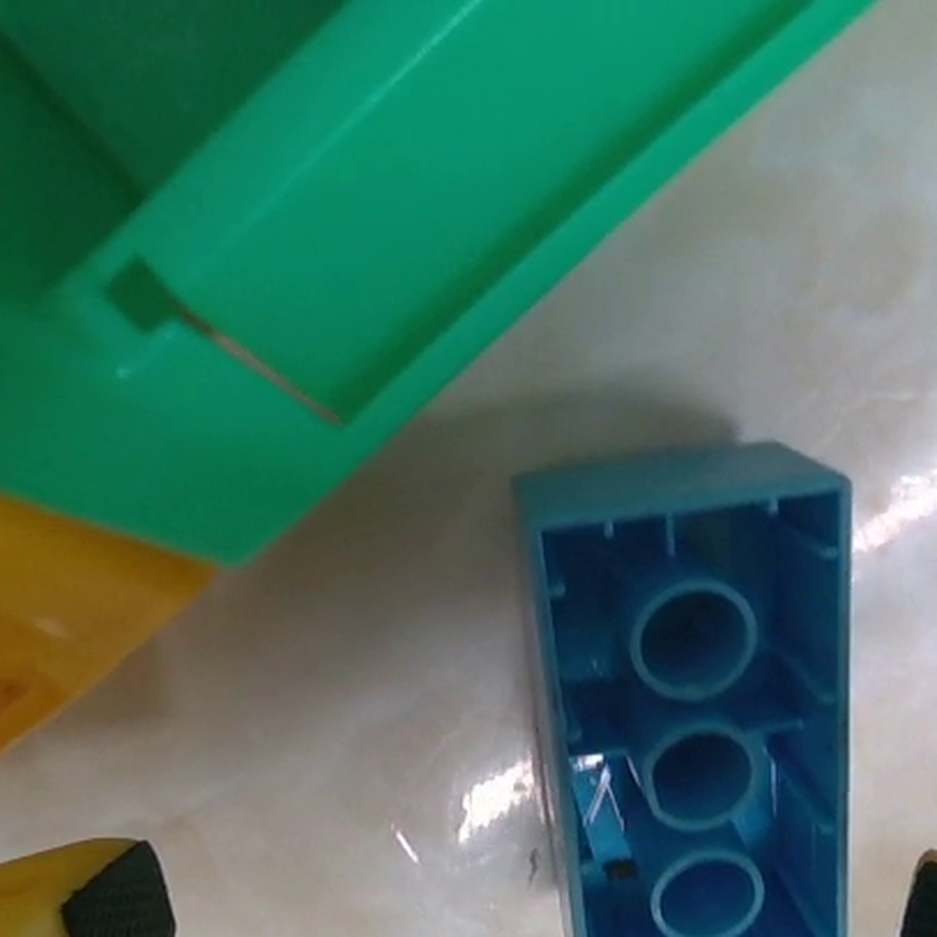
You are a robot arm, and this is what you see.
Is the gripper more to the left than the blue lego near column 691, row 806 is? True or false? True.
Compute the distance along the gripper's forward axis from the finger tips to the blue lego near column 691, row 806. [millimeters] 8
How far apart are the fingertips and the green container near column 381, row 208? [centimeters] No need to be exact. 7
